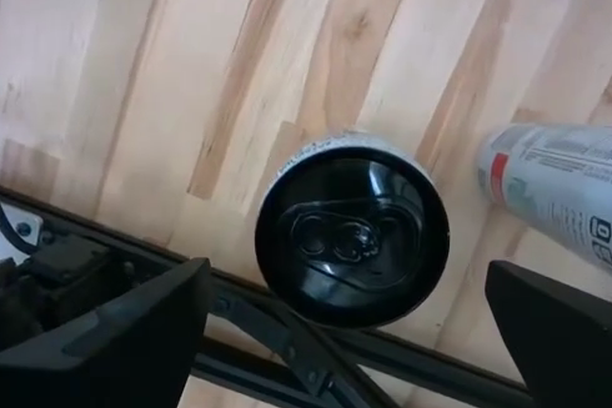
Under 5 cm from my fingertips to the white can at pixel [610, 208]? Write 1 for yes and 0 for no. 0
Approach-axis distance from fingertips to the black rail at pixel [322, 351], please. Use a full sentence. For the fingertips to be even with the black rail at pixel [322, 351], the arm must advance 10.0 cm.
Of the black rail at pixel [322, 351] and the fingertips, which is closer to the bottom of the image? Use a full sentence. The black rail at pixel [322, 351] is closer to the bottom edge than the fingertips.
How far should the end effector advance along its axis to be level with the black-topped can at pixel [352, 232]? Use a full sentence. For the fingertips to be even with the black-topped can at pixel [352, 232], the arm must advance 0.7 cm.
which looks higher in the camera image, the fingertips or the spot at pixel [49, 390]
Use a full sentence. In the camera image, the fingertips appear higher than the spot at pixel [49, 390].
